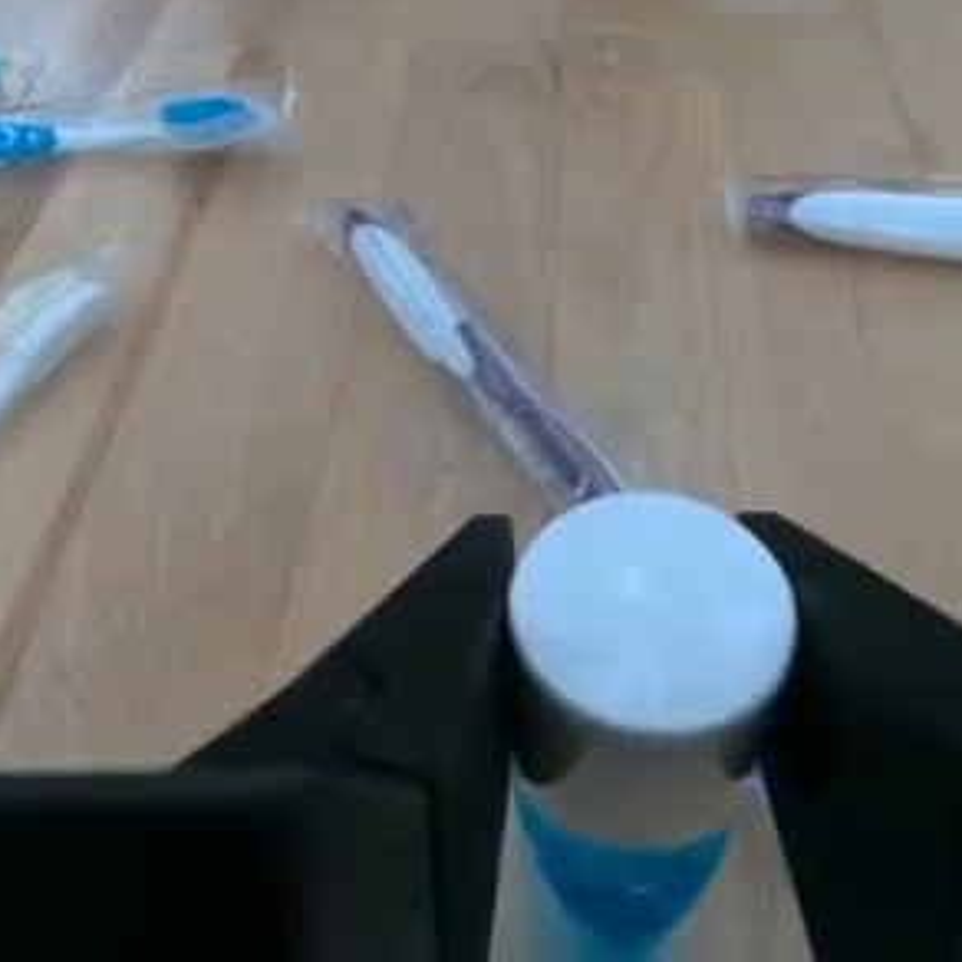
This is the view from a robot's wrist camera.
To grasp the white cap located at 650,604, the gripper must open about 2 centimetres.
The length of the white cap located at 650,604 is about 3 centimetres.
